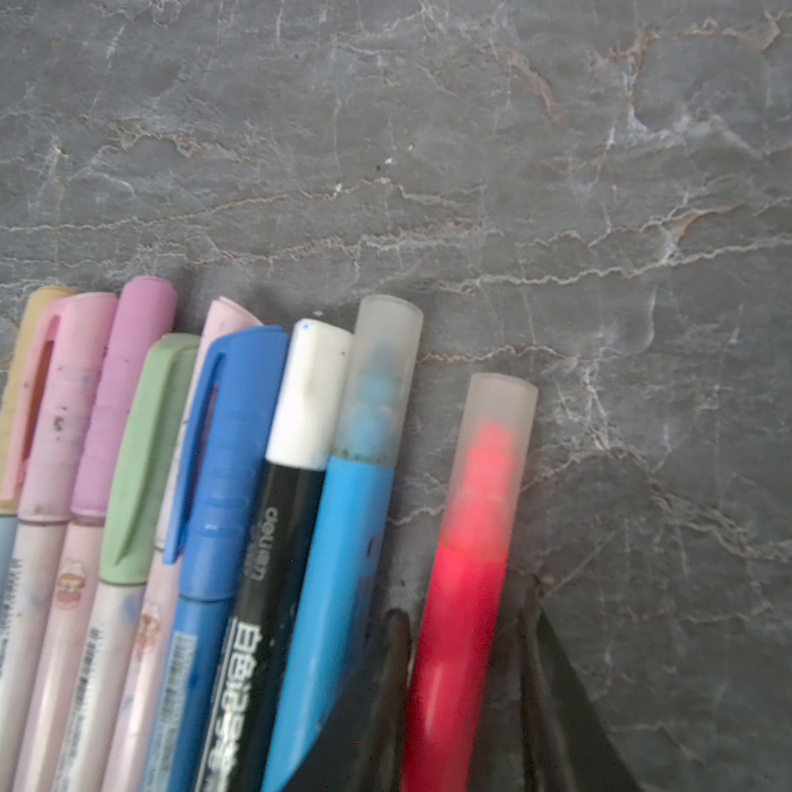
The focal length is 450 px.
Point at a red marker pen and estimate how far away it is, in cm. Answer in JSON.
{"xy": [468, 575], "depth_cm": 8.3}
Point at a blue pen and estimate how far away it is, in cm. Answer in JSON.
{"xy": [239, 381], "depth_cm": 9.7}
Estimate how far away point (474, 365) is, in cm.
10.6
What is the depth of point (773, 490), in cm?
9.1
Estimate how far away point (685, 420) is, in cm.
9.6
